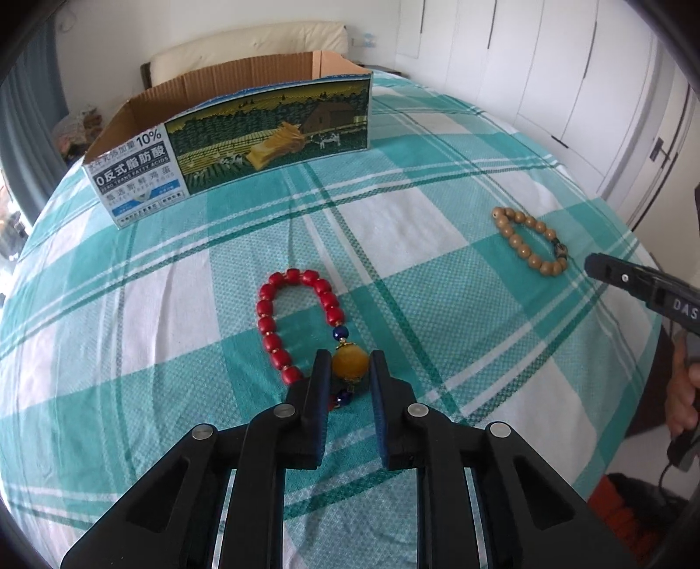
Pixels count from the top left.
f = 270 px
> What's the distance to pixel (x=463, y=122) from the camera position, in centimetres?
34.1cm
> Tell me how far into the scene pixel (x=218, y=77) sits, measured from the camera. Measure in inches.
10.1in
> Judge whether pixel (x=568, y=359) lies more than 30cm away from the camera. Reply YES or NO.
NO
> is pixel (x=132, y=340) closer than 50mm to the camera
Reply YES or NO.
NO
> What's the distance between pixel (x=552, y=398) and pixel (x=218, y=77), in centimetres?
49.1cm
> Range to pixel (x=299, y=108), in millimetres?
192mm
